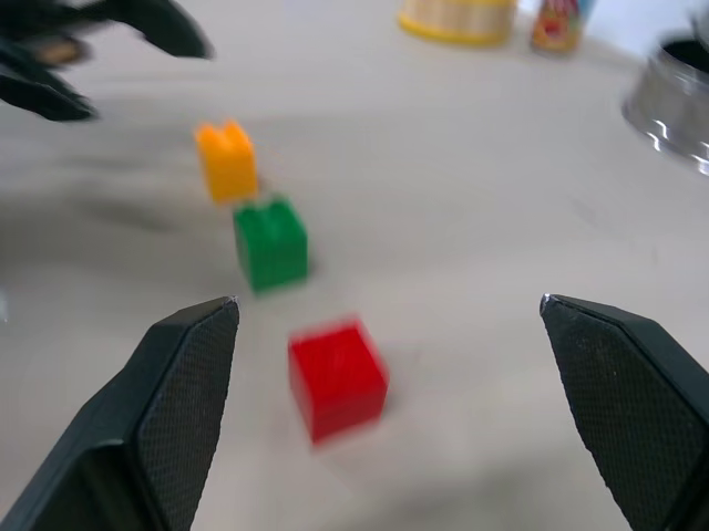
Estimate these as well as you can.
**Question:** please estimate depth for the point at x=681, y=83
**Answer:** The point at x=681, y=83 lies at roughly 15.2in from the camera.

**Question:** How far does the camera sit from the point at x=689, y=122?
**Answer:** The range from the camera to the point at x=689, y=122 is 15.6in.

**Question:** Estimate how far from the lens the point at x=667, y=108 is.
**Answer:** The distance between the lens and the point at x=667, y=108 is 16.2in.

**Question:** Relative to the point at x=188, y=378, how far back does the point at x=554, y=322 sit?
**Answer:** The camera's distance to the point at x=554, y=322 is greater than its distance to the point at x=188, y=378 by 1.0in.

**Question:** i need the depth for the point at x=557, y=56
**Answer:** The point at x=557, y=56 lies at roughly 23.0in from the camera.

